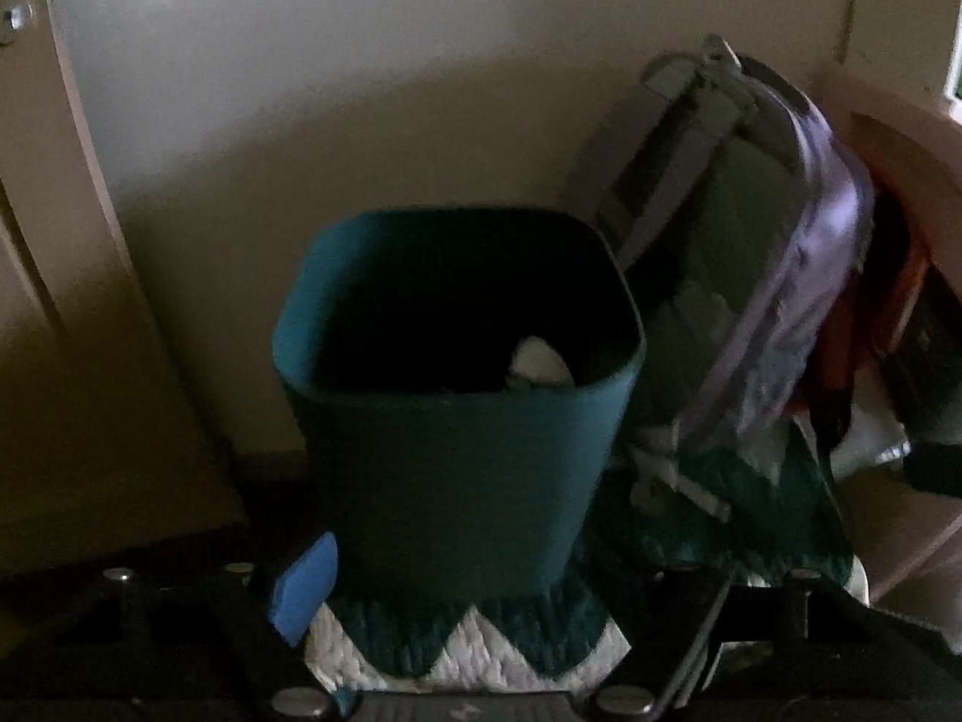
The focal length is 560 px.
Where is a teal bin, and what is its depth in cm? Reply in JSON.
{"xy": [454, 485], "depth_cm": 33.0}
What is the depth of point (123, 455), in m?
0.775
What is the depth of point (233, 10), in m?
0.458
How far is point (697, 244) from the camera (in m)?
0.452
